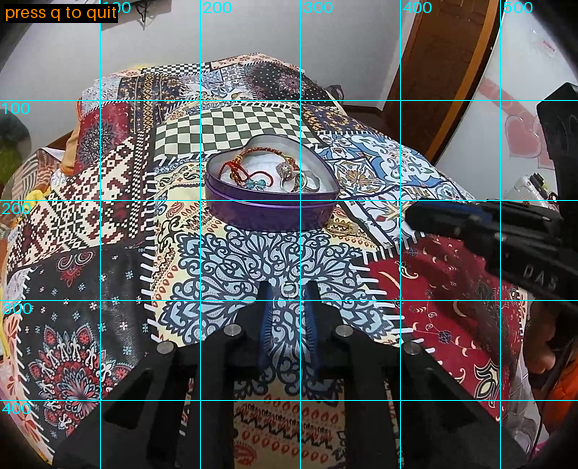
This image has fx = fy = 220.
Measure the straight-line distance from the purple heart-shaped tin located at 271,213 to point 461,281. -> 15.5cm
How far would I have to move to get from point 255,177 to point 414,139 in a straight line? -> 198.4cm
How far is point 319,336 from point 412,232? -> 14.3cm
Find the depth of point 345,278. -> 13.6cm
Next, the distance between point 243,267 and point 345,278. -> 6.4cm
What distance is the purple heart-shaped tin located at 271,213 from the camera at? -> 14.8cm
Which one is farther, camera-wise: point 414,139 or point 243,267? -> point 414,139
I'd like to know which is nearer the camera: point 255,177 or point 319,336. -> point 319,336
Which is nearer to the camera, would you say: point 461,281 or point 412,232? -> point 461,281
